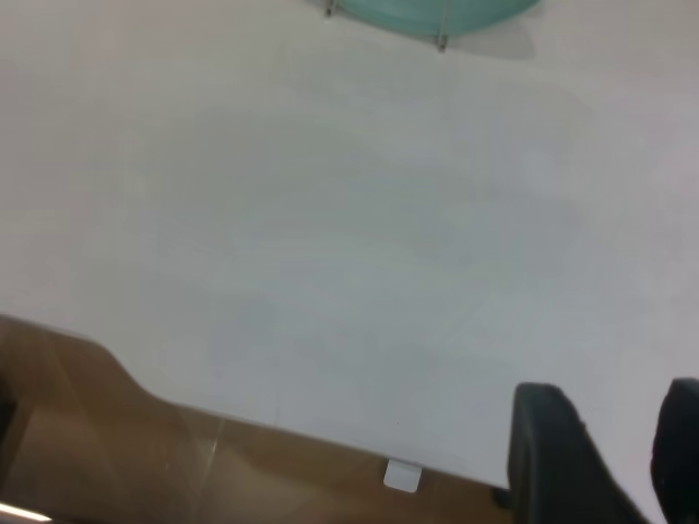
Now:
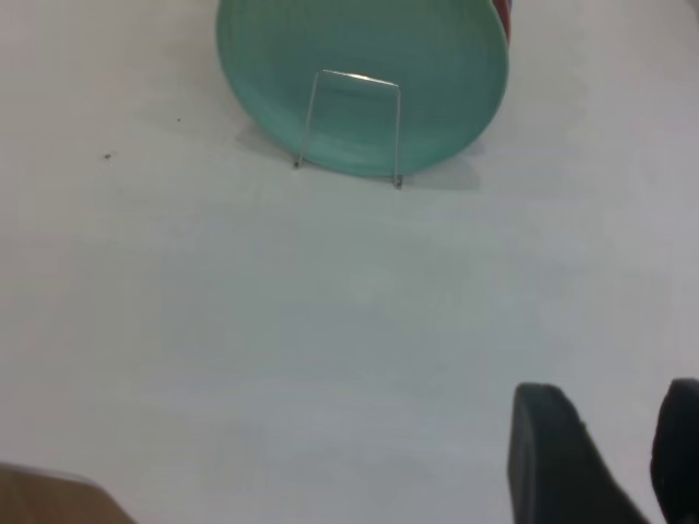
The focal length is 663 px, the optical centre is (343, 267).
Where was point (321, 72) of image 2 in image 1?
out of view
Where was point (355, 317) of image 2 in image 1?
[378, 195]
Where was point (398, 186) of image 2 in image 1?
[441, 48]
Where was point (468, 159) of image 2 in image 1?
[524, 23]
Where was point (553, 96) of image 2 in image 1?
out of view
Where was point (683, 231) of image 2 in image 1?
out of view
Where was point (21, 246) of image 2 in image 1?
[23, 81]
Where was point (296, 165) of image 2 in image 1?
[328, 13]
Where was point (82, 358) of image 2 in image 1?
[88, 212]
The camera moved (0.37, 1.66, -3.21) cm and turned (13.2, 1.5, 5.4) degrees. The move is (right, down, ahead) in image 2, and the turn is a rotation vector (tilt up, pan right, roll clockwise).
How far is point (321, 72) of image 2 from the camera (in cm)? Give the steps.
Match in image 1: out of view, so can't triangulate
Depth: about 52.1 cm
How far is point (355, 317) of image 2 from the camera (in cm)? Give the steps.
Match in image 1: (378, 195)
Lens distortion: small
Without the rotation = (378, 195) rotated by (-13.2, -1.5, -5.4) degrees = (361, 346)
Disparity in y = 346 - 317 = 29 px
Pixels from centre = 346 - 267 = 79 px
Depth = (focal length * move down - pixels from centre * move ahead) / disparity = (663 * 1.66 - 79 * (-3.21)) / 29 = (1100.58 - (-253.59)) / 29 = 1354.17 / 29 = 46.7 cm
